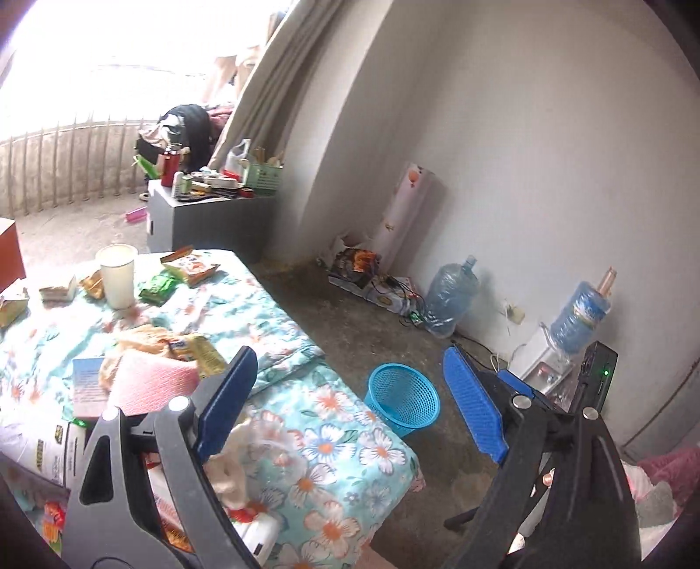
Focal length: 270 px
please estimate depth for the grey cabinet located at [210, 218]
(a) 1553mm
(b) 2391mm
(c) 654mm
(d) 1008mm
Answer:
d
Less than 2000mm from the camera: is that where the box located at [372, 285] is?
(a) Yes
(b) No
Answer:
a
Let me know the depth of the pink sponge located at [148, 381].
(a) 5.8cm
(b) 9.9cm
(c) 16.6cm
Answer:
c
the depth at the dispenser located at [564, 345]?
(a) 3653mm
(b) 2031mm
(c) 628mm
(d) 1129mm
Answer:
d
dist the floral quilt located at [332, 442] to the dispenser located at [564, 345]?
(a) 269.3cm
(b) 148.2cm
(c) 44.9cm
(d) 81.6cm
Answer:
b
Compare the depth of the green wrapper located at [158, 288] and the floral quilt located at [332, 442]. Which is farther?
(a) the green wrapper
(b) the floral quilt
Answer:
a
